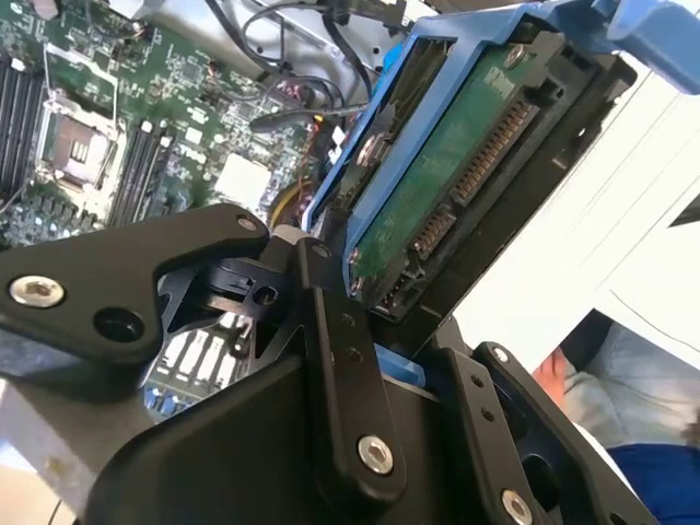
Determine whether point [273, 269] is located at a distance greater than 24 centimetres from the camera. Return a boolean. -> false
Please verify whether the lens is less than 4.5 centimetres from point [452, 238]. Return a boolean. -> false
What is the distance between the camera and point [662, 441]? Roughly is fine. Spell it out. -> ninety-two centimetres
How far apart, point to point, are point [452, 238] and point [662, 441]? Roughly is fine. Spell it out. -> one hundred twelve centimetres
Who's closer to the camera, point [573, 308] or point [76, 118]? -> point [76, 118]
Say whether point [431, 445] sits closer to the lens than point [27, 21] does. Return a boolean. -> true
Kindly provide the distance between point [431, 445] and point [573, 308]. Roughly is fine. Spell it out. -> fifty-nine centimetres
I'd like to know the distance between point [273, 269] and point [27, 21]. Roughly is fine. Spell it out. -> forty-five centimetres
